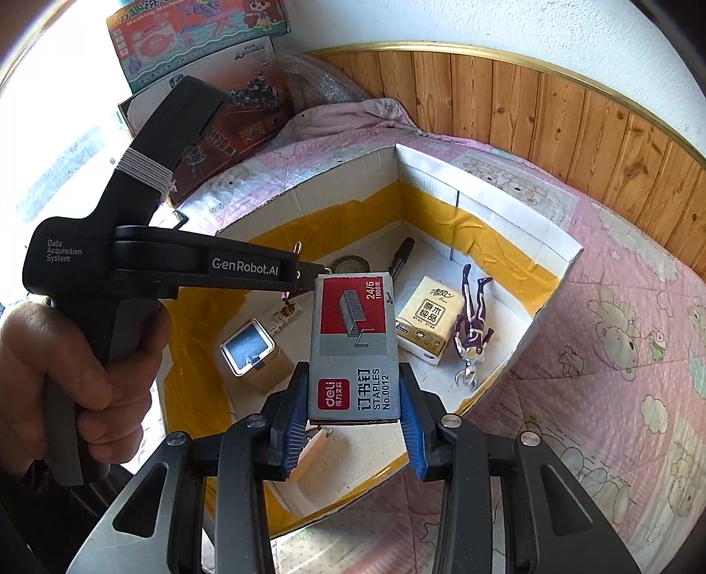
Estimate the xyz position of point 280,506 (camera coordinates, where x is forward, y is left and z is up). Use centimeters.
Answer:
(16.6, 5.8, -17.1)

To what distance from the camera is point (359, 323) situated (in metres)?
0.114

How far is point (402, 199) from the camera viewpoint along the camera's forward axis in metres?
0.309

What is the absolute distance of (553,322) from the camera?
9.11 inches

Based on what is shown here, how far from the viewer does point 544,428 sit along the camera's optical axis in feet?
0.565

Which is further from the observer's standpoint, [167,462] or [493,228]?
[493,228]

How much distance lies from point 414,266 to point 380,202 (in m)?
0.085

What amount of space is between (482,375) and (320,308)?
17.6cm

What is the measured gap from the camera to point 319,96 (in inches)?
21.88

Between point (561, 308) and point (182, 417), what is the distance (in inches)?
14.58

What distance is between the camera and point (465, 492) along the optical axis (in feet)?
0.156

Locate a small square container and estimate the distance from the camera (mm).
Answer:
(253, 352), 220 mm

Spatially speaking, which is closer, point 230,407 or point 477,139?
point 230,407

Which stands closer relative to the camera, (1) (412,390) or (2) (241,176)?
(1) (412,390)

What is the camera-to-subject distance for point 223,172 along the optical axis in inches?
22.91

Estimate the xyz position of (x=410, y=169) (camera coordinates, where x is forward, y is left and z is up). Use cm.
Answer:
(26.3, -6.4, 13.8)

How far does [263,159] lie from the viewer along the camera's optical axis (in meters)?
0.559

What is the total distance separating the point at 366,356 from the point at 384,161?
237mm
